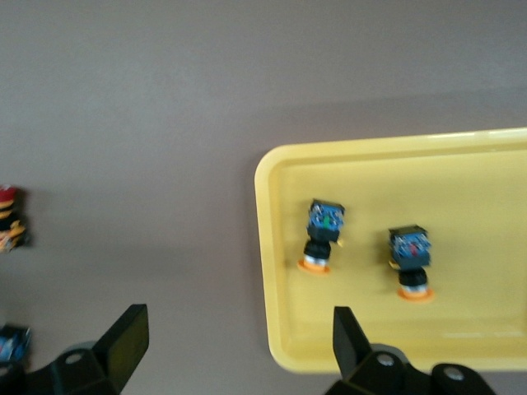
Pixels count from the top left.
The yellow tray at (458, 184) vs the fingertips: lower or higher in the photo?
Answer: higher
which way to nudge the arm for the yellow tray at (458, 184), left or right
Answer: right
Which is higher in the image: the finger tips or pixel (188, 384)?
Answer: the finger tips
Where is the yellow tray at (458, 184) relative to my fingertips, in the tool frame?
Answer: 223 millimeters to the right; 54 millimeters up; 186 millimeters forward
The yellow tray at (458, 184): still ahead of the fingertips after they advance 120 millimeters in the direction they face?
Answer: yes
